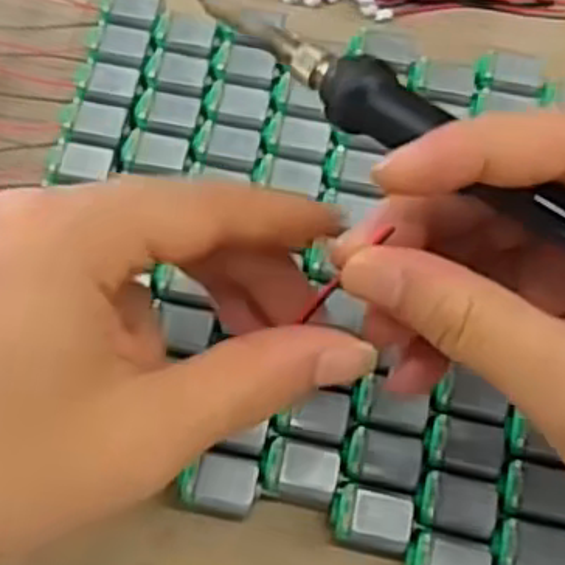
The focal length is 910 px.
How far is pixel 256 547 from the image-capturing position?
12.77 inches

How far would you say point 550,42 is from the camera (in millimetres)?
393

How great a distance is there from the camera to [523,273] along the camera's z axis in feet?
0.903

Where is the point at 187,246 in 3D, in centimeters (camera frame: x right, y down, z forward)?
(-2.5, -1.0, 23.3)

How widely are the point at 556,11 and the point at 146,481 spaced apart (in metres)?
0.293

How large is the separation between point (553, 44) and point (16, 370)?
0.940 feet

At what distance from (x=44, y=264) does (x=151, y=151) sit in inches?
6.25

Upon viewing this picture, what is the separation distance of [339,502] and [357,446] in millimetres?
20

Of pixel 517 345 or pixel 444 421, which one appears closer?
pixel 517 345

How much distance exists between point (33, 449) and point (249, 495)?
12.2 cm

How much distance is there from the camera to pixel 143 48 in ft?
1.235

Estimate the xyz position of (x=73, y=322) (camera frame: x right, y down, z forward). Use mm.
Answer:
(-48, 9, 210)

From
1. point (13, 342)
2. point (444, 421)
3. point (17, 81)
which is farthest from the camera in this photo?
point (17, 81)

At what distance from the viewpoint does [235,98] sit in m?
0.368

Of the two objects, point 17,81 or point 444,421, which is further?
point 17,81

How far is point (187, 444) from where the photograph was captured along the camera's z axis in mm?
222

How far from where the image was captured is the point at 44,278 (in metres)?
0.207

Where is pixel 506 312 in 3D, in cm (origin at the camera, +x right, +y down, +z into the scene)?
(5.6, 0.7, 22.9)

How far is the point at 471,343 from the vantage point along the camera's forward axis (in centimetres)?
23.1

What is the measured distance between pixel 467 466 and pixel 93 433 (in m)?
0.158

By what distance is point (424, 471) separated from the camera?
0.320 metres

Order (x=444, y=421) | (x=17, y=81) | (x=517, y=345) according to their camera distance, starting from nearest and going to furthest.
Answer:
1. (x=517, y=345)
2. (x=444, y=421)
3. (x=17, y=81)
